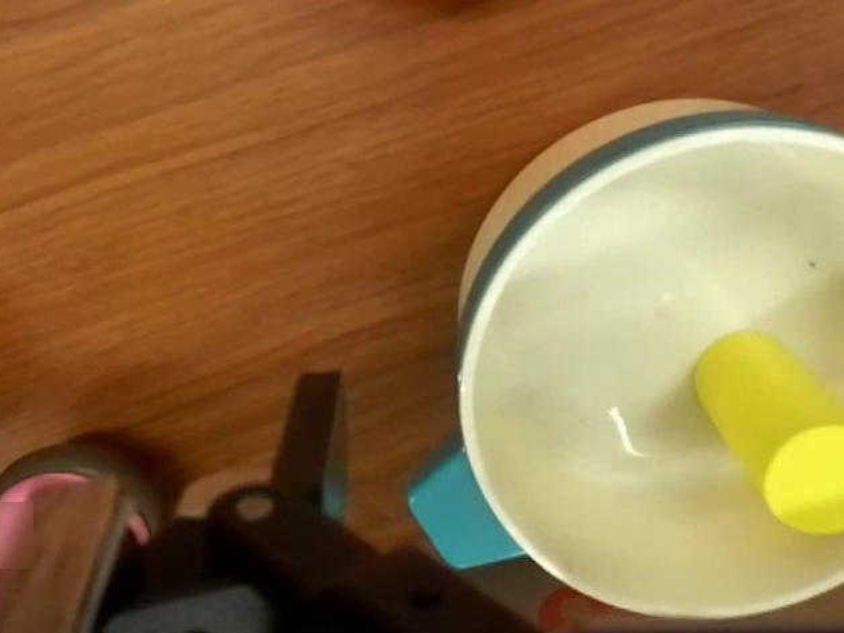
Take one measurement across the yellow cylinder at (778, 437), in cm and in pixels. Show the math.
Real size ≈ 2.8 cm
Edge pixels: (741, 463), (836, 400)
Size in the image = √((836 - 741)² + (463 - 400)²) = 114 px
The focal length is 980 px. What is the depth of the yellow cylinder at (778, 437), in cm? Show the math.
Distance from the camera = focal length · real size / size in the image = 980 · 2.8 / 114 = 24.1 cm
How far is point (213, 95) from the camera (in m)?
0.263
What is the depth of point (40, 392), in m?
0.293
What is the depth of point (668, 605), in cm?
23.5
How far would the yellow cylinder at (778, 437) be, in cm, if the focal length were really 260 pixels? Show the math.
Distance from the camera = focal length · real size / size in the image = 260 · 2.8 / 114 = 6.4 cm
